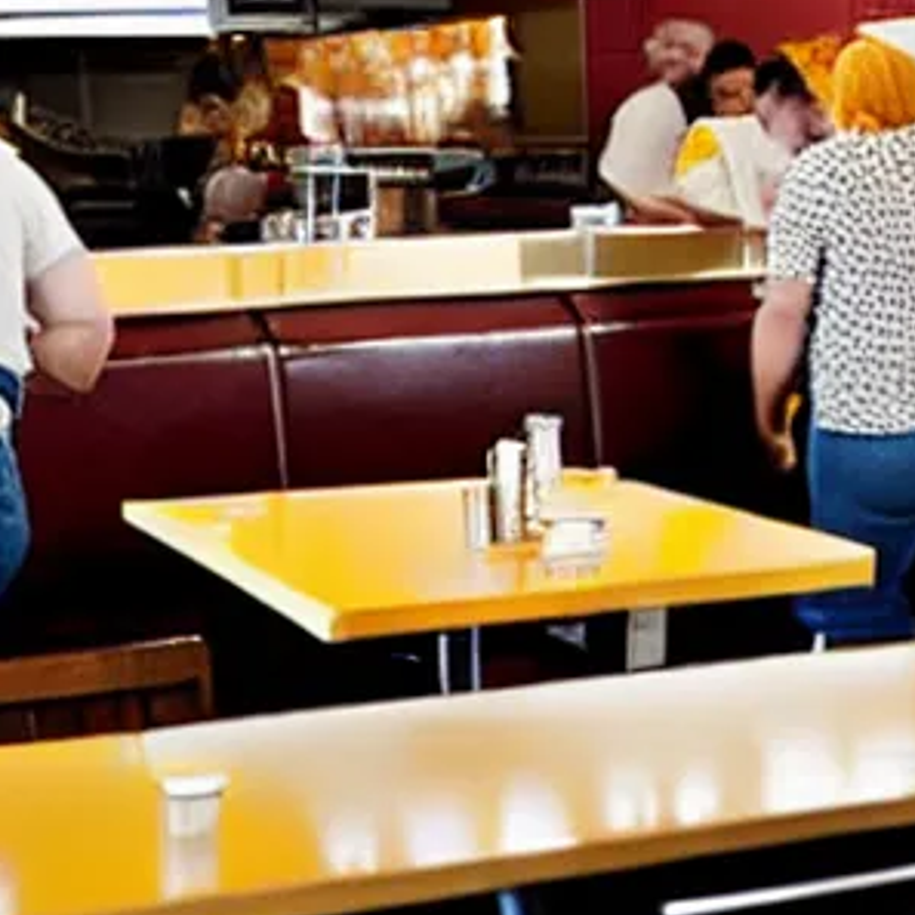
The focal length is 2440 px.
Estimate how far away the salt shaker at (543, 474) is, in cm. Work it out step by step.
Opposite edges: (538, 412), (538, 521)
True span ≈ 20.2 cm
Span in pixels = 521 - 412 = 109 px
Distance from the camera = focal length * true span / span in pixels = 2440 * 20.2 / 109 = 452.2 cm
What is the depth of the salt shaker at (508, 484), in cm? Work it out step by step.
Opposite edges: (505, 437), (508, 543)
True span ≈ 18.5 cm
Span in pixels = sqrt((508 - 505)^2 + (543 - 437)^2) = 106 px
Distance from the camera = focal length * true span / span in pixels = 2440 * 18.5 / 106 = 425.8 cm
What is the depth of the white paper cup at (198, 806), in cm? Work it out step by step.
Opposite edges: (161, 785), (227, 785)
True span ≈ 6.6 cm
Span in pixels = 227 - 161 = 66 px
Distance from the camera = focal length * true span / span in pixels = 2440 * 6.6 / 66 = 244.0 cm
